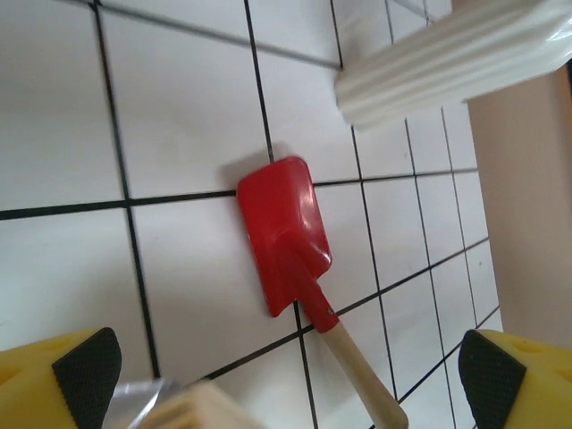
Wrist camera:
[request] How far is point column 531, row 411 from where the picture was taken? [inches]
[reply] Roughly 2.7 inches
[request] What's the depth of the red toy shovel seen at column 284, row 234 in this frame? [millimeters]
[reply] Roughly 228 millimeters
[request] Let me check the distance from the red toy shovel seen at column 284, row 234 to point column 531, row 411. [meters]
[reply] Roughly 0.169 meters
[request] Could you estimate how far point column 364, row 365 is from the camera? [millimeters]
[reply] Roughly 239 millimeters
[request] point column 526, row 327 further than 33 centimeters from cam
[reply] Yes
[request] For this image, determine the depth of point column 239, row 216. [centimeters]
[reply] Roughly 21.9 centimeters
